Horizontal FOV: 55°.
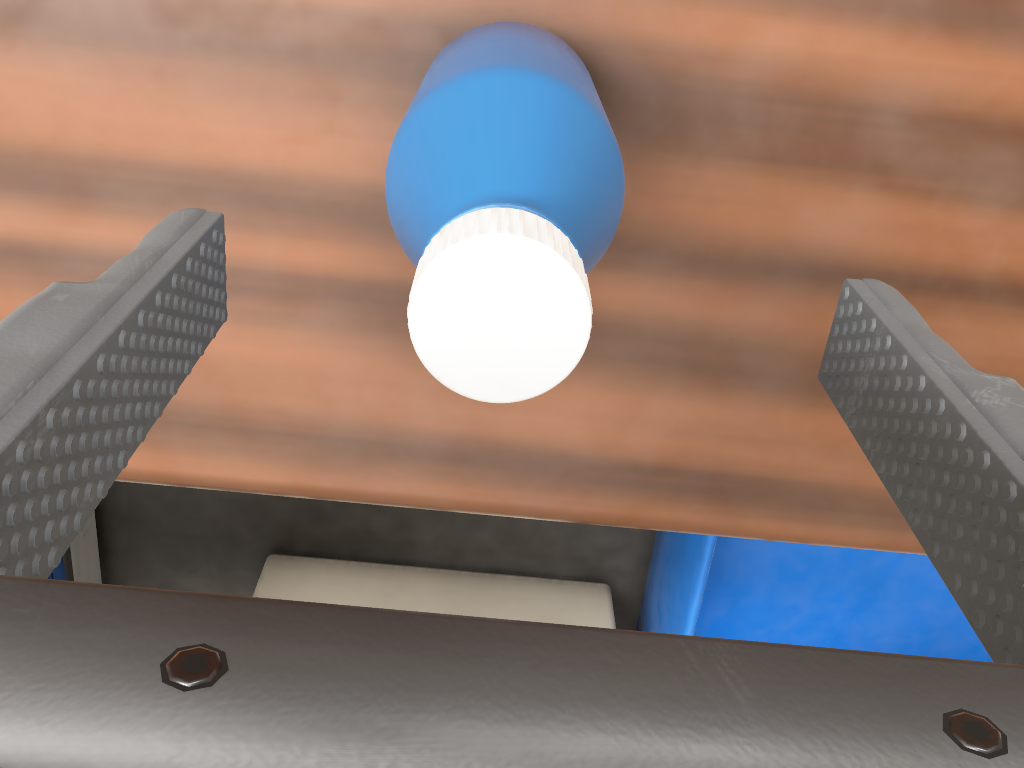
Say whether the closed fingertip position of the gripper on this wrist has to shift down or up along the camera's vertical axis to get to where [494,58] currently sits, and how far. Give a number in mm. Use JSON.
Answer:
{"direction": "up", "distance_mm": 62}

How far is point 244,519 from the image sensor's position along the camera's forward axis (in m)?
1.27

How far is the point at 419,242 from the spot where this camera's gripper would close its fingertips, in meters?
0.03

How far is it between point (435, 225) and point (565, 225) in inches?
1.04

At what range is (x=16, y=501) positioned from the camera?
11.8cm

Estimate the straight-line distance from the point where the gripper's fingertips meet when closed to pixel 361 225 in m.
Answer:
0.15

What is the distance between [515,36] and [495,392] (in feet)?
0.48

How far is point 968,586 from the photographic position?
0.467 ft

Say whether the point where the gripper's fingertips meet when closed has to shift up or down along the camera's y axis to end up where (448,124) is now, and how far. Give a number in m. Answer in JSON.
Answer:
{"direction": "up", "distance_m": 0.039}

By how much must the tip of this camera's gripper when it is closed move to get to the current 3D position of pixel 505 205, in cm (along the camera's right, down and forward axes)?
(-0.5, -1.4, -3.1)

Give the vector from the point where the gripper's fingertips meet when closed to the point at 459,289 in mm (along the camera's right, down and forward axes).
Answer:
(-13, 2, -43)

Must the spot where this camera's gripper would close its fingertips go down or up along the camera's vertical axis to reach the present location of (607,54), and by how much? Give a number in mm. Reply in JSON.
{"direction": "up", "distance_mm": 90}

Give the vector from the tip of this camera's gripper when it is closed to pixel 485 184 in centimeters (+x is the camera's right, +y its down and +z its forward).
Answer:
(-1.0, -2.1, -1.4)

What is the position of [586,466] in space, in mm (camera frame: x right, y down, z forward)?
(30, 33, 390)

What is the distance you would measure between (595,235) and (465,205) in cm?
3.7

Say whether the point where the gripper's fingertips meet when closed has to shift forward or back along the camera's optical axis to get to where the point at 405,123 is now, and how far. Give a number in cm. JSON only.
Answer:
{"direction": "forward", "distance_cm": 2.4}

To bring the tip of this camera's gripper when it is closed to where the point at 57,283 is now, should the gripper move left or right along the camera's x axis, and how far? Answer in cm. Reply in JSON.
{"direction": "left", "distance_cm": 7.8}

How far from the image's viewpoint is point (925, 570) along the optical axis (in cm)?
128.6

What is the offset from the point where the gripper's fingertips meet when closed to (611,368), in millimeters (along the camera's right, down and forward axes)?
(34, 12, 163)

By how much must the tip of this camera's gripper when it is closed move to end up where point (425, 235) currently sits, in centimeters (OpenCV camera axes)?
(-2.2, -1.3, -0.4)
